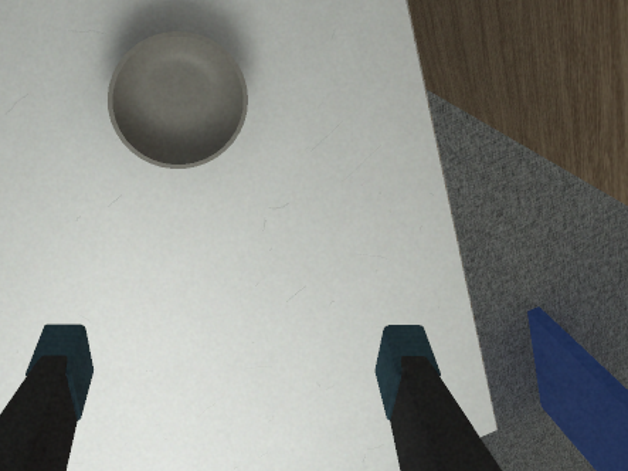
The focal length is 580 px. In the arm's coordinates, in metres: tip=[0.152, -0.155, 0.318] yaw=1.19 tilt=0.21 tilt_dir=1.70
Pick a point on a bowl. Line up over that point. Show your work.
Bowl: pixel (177, 100)
Where the gripper would land: (163, 81)
Error right in the image ≈ 0.008 m
Error up in the image ≈ -0.013 m
Image right, in the arm's axes = (cos(yaw), sin(yaw)) = (cos(1.19), sin(1.19)) = (0.372, 0.928)
Image up, in the arm's axes = (-sin(yaw), cos(yaw)) = (-0.928, 0.372)
Move = error right × image right + error up × image up = 0.008 × (0.372, 0.928) + (-0.013) × (-0.928, 0.372) = (0.015, 0.003) m
Goal = tip + move = (0.152, -0.155) + (0.015, 0.003) = (0.167, -0.152) m
Length of the move = √(0.015² + 0.003²) = 0.015 m
Lined up to begin with (within 0.02 m)? 0.015 < 0.02, so yes
